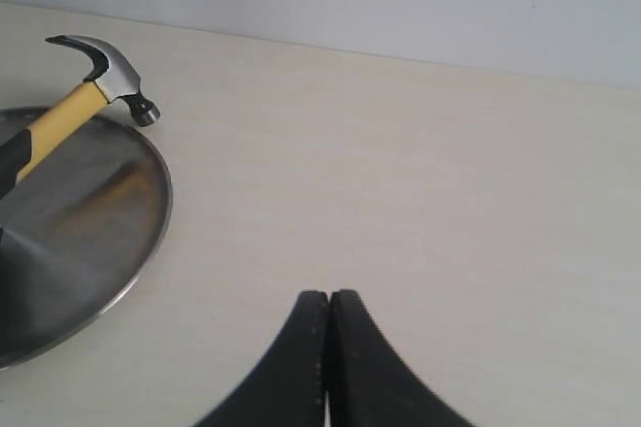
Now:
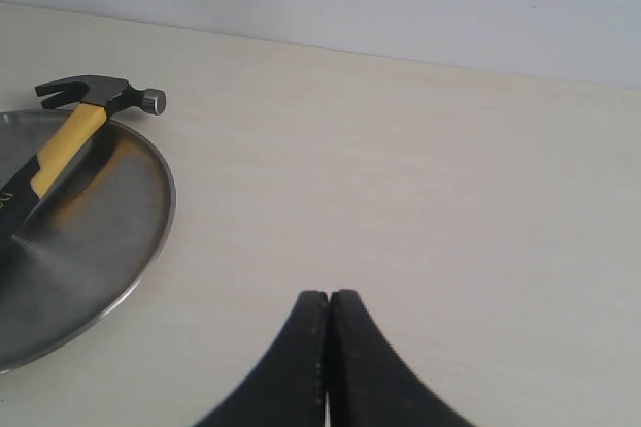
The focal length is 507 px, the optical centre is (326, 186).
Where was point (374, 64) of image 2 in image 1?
[372, 67]
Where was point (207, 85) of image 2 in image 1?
[206, 86]
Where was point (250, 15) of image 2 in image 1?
[249, 18]
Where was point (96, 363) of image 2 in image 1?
[93, 362]
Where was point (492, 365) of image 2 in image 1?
[489, 365]
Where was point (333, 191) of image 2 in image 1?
[331, 192]
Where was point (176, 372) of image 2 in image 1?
[174, 371]
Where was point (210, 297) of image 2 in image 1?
[208, 296]
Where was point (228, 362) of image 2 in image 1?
[225, 361]
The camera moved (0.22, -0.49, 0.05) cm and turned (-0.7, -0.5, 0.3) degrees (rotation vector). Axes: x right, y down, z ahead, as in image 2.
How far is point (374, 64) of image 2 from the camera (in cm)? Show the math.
In image 1: (372, 67)
Lens distortion: small
Without the rotation = (372, 67) rotated by (0.7, 0.5, -0.3) degrees = (376, 60)
Parallax in y = 60 - 64 = -4 px, too small to triangulate
Depth by eye: about 59.7 cm
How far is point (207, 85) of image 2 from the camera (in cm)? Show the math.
In image 1: (206, 86)
Lens distortion: small
Without the rotation = (206, 86) rotated by (0.7, 0.5, -0.3) degrees = (210, 80)
Parallax in y = 80 - 85 = -5 px, too small to triangulate
Depth by eye: about 54.9 cm
